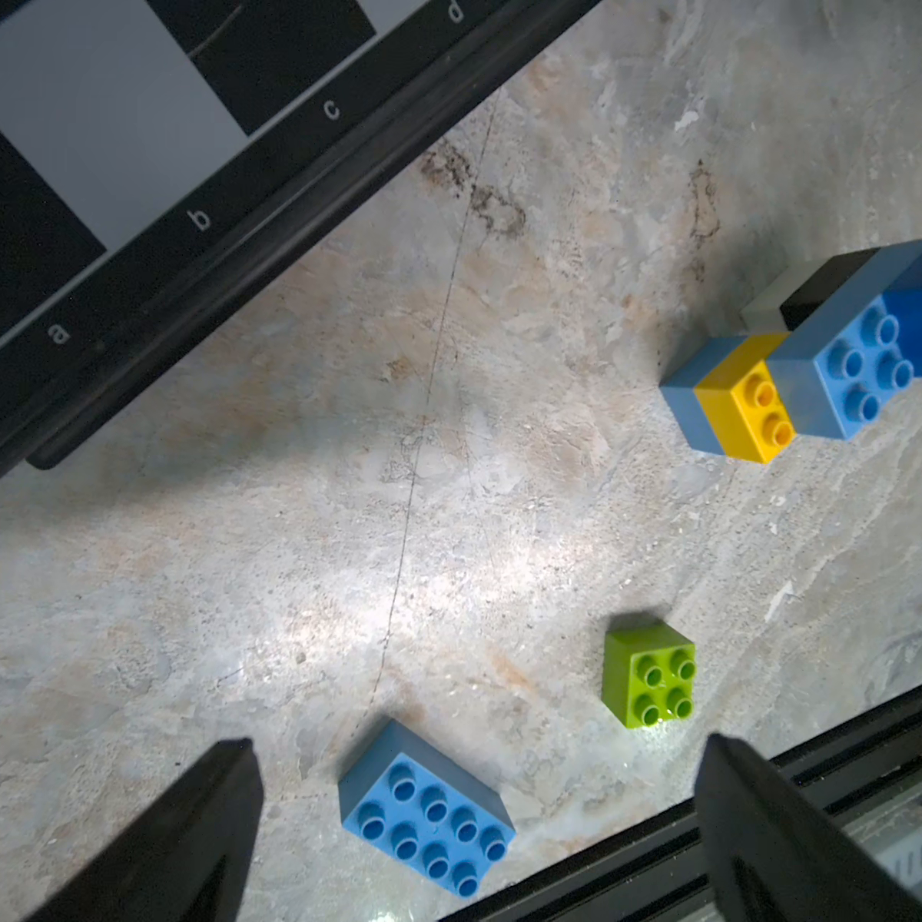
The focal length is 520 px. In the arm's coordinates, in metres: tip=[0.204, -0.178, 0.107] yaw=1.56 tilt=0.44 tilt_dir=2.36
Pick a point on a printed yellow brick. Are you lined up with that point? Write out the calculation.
Printed yellow brick: at (738, 395)
Where the gripper would land: (391, 573)
Gap right in the picture ≈ 0.116 m
Gap up in the picture ≈ 0.060 m
Picture right, in the arm's axes = (cos(yaw), sin(yaw)) = (cos(1.56), sin(1.56)) = (0.011, 1.000)
Picture up, in the arm's axes = (-sin(yaw), cos(yaw)) = (-1.000, 0.011)
Move = gap right × picture right + gap up × picture up = 0.116 × (0.011, 1.000) + 0.060 × (-1.000, 0.011) = (-0.059, 0.117) m
Goal = tip + move = (0.204, -0.178) + (-0.059, 0.117) = (0.145, -0.061) m
Distance to move = √((-0.059)² + 0.117²) = 0.131 m
Lined up (within 0.02 m)? 0.131 ≥ 0.02, so no
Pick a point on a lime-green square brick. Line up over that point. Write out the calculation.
Lime-green square brick: at (646, 655)
Where the gripper would land: (391, 573)
Gap right in the picture ≈ 0.098 m
Gap up in the picture ≈ -0.037 m
Picture right, in the arm's axes = (cos(yaw), sin(yaw)) = (cos(1.56), sin(1.56)) = (0.011, 1.000)
Picture up, in the arm's axes = (-sin(yaw), cos(yaw)) = (-1.000, 0.011)
Move = gap right × picture right + gap up × picture up = 0.098 × (0.011, 1.000) + (-0.037) × (-1.000, 0.011) = (0.038, 0.098) m
Goal = tip + move = (0.204, -0.178) + (0.038, 0.098) = (0.242, -0.080) m
Distance to move = √(0.038² + 0.098²) = 0.105 m
Already lined up (within 0.02 m)? 0.105 ≥ 0.02, so no
